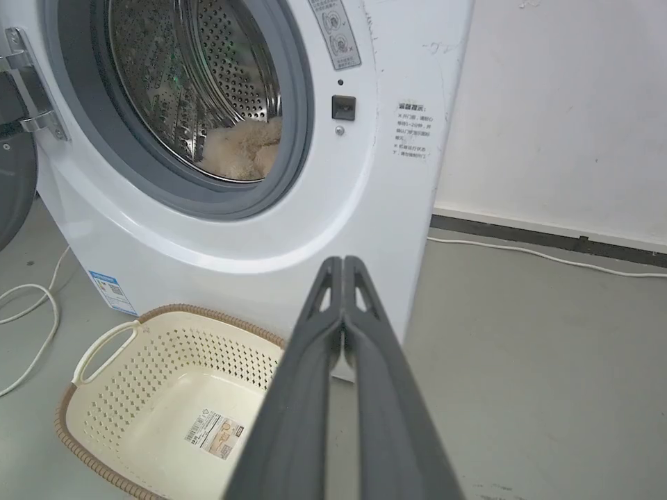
For this image, determine the depth of the spot at (444,119).
Answer:
Approximately 28 centimetres.
the spot at (538,311) further from lens than the spot at (357,172)
Answer:
Yes.
I want to know how far the spot at (547,116) is from the camera.
Answer:
Approximately 71 centimetres.
I need to know: is the spot at (215,426) over 90 centimetres from the camera?
Answer:
No.
Tell me how far into the scene the spot at (601,369) sits, measured from the camera.
Answer:
Approximately 63 centimetres.
